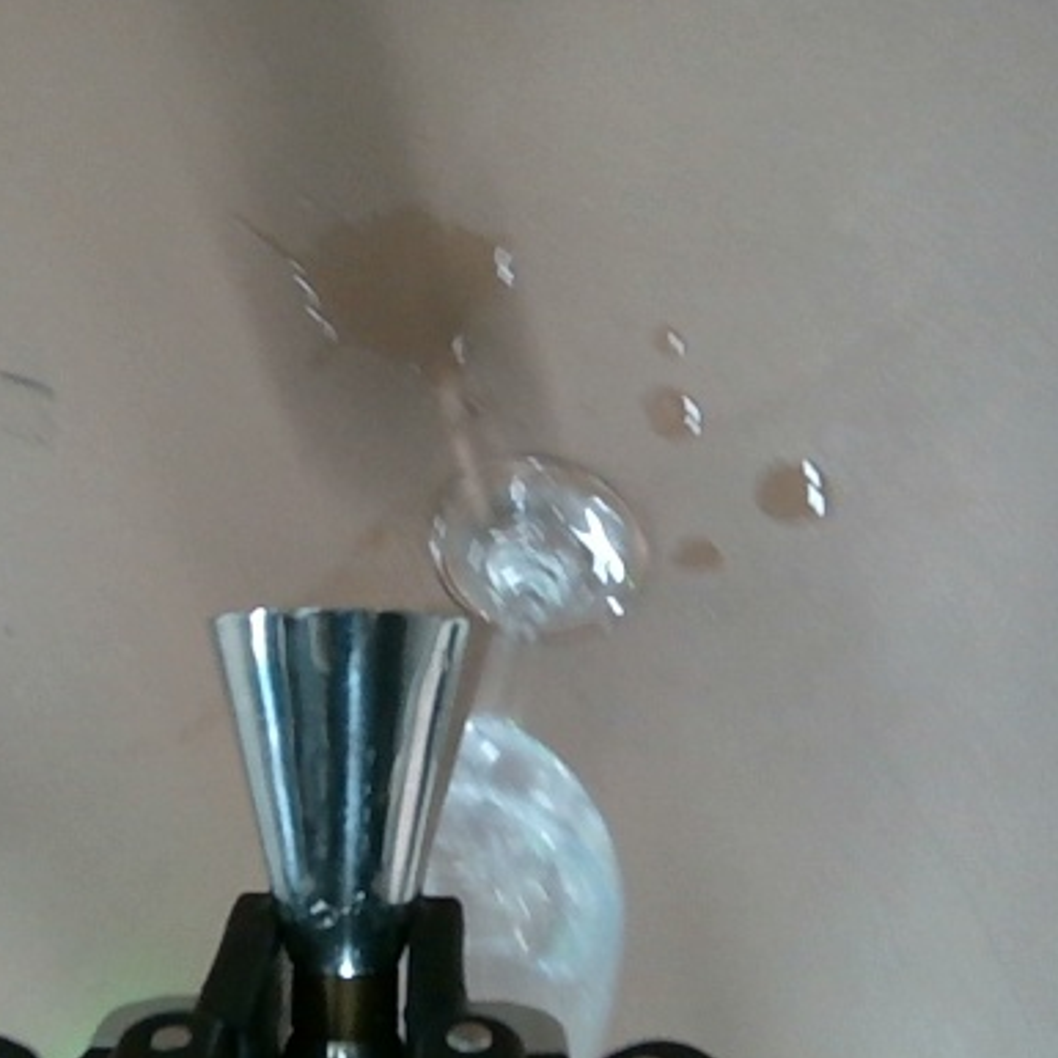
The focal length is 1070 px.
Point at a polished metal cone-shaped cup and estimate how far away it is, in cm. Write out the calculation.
Position in the image: (353, 702)
Edge pixels: (346, 611), (346, 976)
Apparent size = 976 - 611 = 365 px
Real size: about 4.9 cm
Distance = focal length * real size / apparent size = 1070 * 4.9 / 365 = 14.4 cm
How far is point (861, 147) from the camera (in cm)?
25.3
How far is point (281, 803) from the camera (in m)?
0.14
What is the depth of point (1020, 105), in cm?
24.0
